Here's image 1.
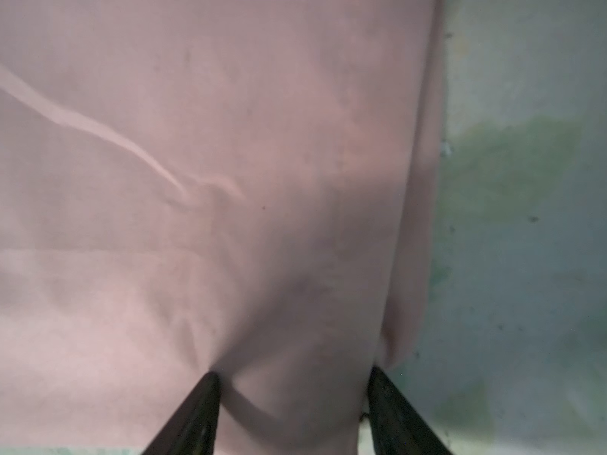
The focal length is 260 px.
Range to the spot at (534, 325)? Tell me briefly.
Approximately 8.5 cm.
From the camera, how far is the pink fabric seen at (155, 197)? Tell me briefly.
Maybe 8.1 cm.
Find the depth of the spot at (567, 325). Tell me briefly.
It's 8.4 cm away.
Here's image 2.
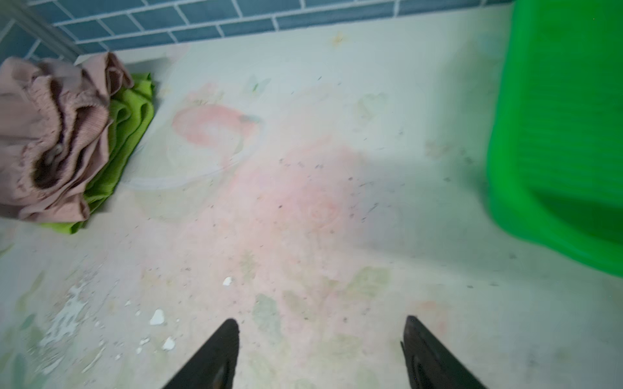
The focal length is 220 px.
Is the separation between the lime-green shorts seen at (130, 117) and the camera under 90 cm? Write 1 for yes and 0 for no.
1
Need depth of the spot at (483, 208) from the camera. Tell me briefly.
It's roughly 22.8 cm from the lens.
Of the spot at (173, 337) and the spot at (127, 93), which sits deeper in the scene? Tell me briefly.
The spot at (127, 93), it's more distant.
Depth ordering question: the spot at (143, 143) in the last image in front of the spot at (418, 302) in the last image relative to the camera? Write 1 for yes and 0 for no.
0
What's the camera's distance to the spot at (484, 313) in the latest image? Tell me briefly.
About 20.0 cm.
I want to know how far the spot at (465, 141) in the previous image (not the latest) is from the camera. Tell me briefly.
7.9 cm or so.
